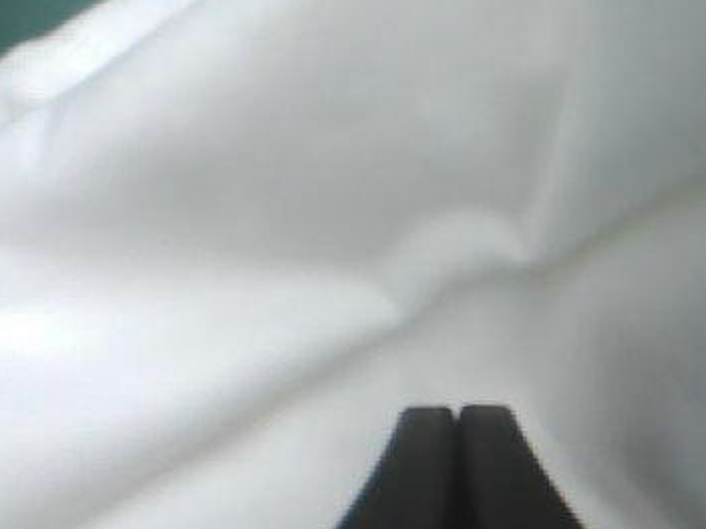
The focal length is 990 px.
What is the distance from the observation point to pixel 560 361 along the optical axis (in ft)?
0.56

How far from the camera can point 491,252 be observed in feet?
0.56

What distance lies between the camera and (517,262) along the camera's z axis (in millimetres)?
170

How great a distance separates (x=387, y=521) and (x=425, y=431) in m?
0.02

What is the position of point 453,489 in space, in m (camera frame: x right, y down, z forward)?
(0.010, 0.022, 0.097)

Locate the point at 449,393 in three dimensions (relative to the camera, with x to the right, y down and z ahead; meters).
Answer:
(0.017, 0.022, 0.173)

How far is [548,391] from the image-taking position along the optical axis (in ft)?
0.56

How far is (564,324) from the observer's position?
6.68 inches

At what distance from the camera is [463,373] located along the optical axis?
0.17 m

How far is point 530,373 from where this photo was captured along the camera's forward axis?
0.17 meters

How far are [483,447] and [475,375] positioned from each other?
0.07 metres

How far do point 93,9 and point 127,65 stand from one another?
0.01m

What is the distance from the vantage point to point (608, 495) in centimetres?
17.3

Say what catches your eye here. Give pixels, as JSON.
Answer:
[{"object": "T-shirt", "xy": [483, 125]}]
